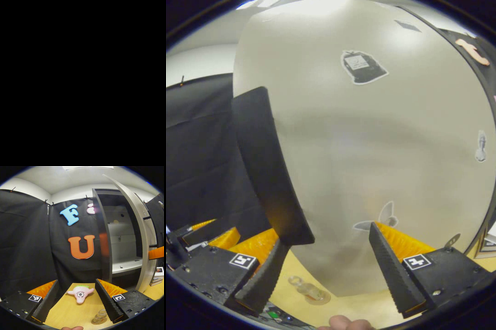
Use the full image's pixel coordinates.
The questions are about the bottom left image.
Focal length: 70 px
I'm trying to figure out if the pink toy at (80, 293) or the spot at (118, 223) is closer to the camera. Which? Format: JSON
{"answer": "pink toy at (80, 293)"}

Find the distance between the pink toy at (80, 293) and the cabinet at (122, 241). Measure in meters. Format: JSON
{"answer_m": 0.591}

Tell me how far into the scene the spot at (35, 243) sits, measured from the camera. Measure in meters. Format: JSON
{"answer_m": 0.645}

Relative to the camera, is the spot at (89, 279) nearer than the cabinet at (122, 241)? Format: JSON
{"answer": false}

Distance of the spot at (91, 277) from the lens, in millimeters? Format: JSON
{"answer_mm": 755}

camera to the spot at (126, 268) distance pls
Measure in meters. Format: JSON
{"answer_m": 0.328}

